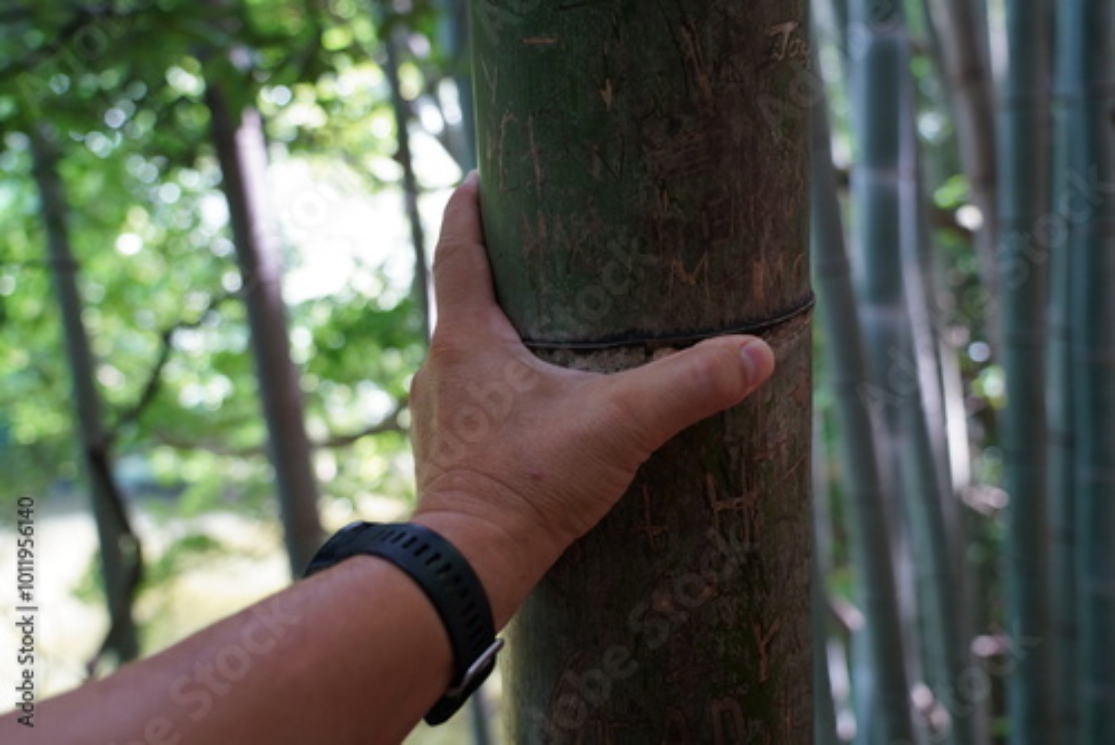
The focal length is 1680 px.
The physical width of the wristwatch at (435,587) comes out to 1.8 cm.
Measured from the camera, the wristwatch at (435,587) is 56.1 cm away.
